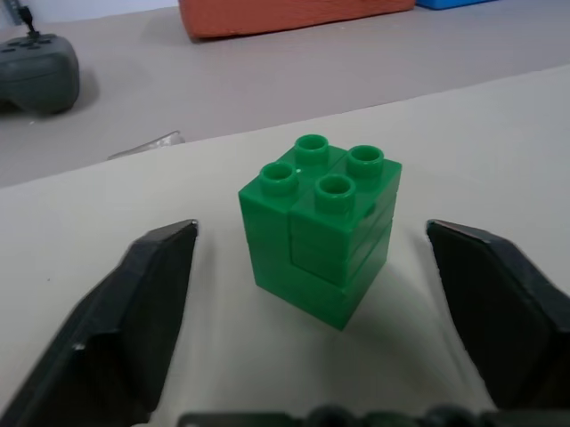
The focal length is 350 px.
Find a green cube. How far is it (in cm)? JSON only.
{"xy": [318, 227], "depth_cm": 7.7}
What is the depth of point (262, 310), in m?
0.102
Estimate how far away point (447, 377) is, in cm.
8.3
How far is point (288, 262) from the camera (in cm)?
9.2
